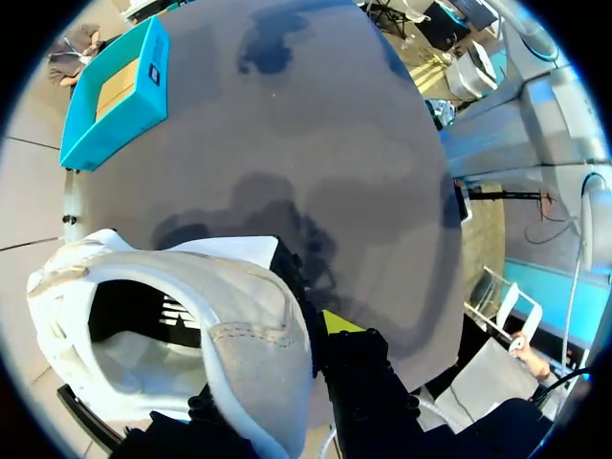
So how far away from us is the spot at <322, 117> in this picture? [centimeters]
Answer: 37.1 cm
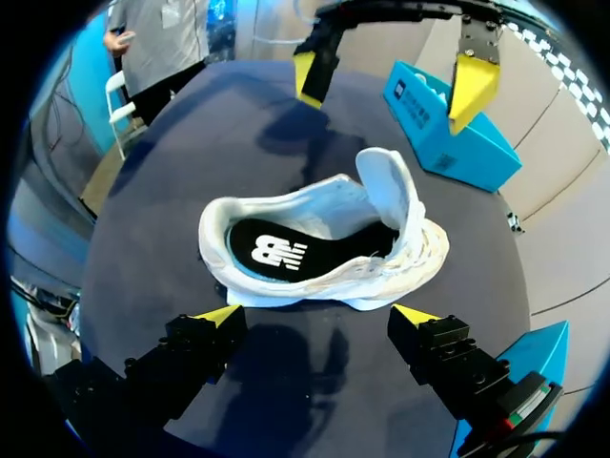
So how far away from us is the spot at <246, 173> in this picture? [centimeters]
Answer: 28.4 cm
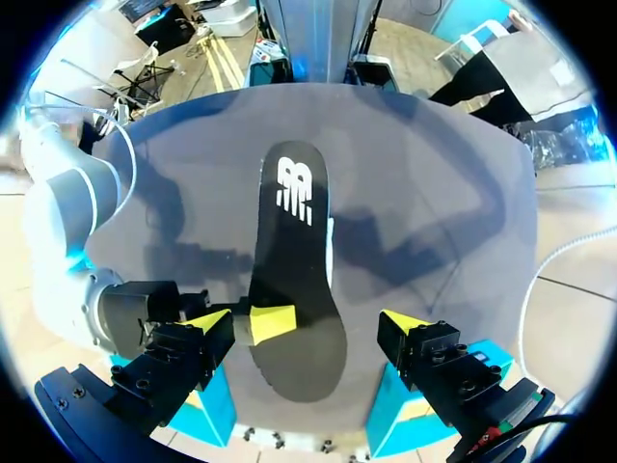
So how far away from us is the spot at <291, 282> in this picture? [centimeters]
Answer: 16.1 cm
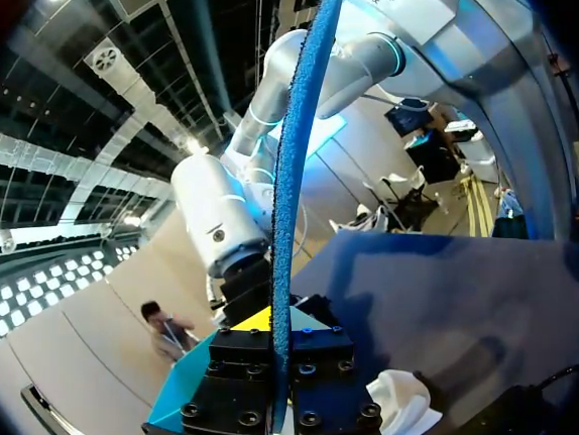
So how far away from us is the spot at <334, 128> in this picture? [centimeters]
Answer: 167.7 cm
